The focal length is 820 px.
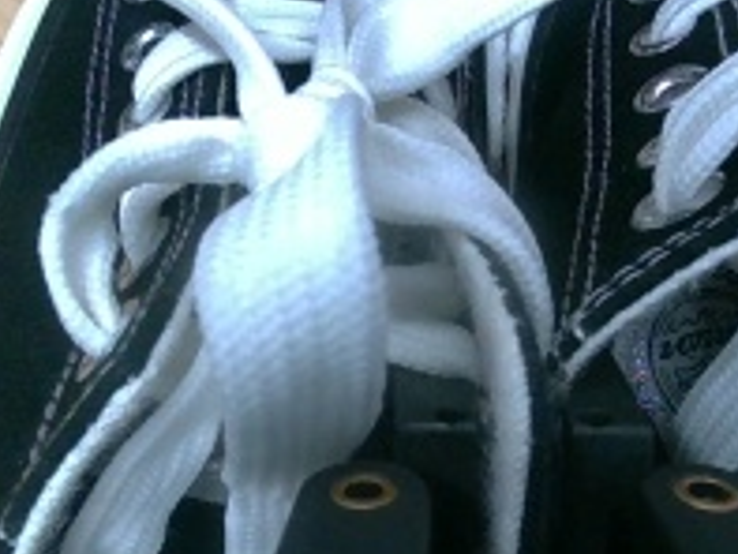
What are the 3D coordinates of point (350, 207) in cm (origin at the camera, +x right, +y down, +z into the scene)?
(-0.2, -0.7, 8.0)

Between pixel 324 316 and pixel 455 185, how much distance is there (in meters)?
0.022

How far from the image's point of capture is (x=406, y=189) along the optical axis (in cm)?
8.7

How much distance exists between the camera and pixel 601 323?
9.0 centimetres

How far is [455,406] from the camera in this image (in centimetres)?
8.4

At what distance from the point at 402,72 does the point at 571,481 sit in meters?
0.050

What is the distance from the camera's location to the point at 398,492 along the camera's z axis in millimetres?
72

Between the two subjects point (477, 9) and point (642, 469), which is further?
point (477, 9)

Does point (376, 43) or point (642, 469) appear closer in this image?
point (642, 469)

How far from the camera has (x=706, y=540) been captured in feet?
0.208

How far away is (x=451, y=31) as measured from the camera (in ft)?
0.323

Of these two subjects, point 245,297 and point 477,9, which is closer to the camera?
point 245,297

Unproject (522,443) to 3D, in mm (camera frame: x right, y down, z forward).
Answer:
(16, 17, 81)

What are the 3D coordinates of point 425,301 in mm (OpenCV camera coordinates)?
(6, 3, 91)

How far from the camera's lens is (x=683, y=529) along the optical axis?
65mm

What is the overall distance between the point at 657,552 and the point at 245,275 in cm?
4.4

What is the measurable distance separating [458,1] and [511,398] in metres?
0.049

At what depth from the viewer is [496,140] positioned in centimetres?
12.6

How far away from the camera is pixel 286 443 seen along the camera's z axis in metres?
0.083
